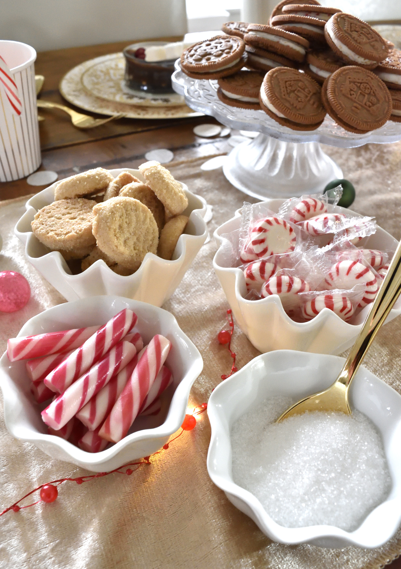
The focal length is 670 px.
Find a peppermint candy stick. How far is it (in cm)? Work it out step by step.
Pixel: (135, 390)
Edges: (108, 440), (164, 336)
Apparent size = √((164 - 108)² + (440 - 336)²) = 118 px
Physical size ≈ 6.1 cm
Distance = focal length × physical size / apparent size = 670 × 6.1 / 118 = 34.6 cm
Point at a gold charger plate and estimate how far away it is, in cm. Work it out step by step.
Pixel: (114, 106)
Edges: (64, 76), (201, 116)
Apparent size = √((201 - 64)² + (116 - 76)²) = 143 px
Physical size ≈ 14.1 cm
Distance = focal length × physical size / apparent size = 670 × 14.1 / 143 = 66.1 cm
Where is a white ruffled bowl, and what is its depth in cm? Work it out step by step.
Pixel: (99, 273)
Edges: (26, 257), (193, 258)
Apparent size = √((193 - 26)² + (258 - 257)²) = 167 px
Physical size ≈ 10.1 cm
Distance = focal length × physical size / apparent size = 670 × 10.1 / 167 = 40.5 cm
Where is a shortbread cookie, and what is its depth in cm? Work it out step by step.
Pixel: (125, 230)
Edges: (105, 201), (143, 259)
Apparent size = √((143 - 105)² + (259 - 201)²) = 69 px
Physical size ≈ 4.0 cm
Distance = focal length × physical size / apparent size = 670 × 4.0 / 69 = 38.8 cm
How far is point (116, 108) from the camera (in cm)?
65.1
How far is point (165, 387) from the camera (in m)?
0.365
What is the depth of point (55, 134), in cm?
62.7
